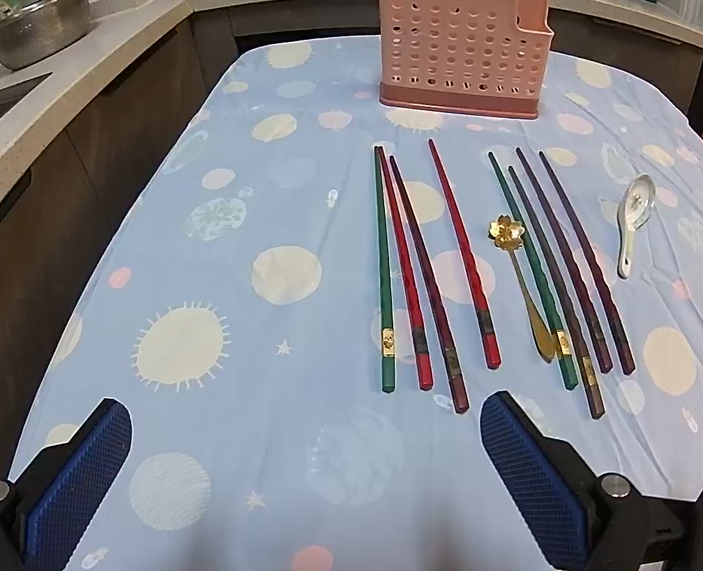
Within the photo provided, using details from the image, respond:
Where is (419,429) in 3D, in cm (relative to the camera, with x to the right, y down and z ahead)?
(3.9, 7.9, 22.6)

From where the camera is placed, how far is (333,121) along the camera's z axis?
425 millimetres

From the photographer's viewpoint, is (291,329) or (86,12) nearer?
(291,329)

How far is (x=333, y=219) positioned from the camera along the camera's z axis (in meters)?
0.33

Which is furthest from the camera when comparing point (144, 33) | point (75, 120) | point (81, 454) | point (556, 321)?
point (144, 33)

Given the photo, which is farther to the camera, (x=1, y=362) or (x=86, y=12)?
(x=86, y=12)

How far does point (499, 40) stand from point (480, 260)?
0.24 metres

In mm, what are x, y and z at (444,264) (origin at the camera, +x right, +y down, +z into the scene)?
(66, -15, 300)

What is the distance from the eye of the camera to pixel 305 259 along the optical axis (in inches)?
12.01

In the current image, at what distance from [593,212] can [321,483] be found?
0.31m

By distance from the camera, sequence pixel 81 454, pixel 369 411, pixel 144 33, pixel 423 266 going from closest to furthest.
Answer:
1. pixel 81 454
2. pixel 369 411
3. pixel 423 266
4. pixel 144 33

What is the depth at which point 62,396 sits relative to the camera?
9.18 inches

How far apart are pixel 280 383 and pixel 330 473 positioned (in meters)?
0.06

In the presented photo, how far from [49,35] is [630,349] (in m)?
0.99

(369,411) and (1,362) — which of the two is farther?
(1,362)

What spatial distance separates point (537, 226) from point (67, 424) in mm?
372

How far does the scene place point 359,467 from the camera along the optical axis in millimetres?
213

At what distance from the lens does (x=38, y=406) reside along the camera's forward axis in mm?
228

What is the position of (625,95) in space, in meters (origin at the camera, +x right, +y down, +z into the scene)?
(0.413, -0.269, 0.492)

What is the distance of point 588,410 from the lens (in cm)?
22.6

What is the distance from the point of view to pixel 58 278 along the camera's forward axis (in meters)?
0.48

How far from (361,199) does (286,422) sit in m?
0.19

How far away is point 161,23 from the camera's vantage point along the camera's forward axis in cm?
65.1
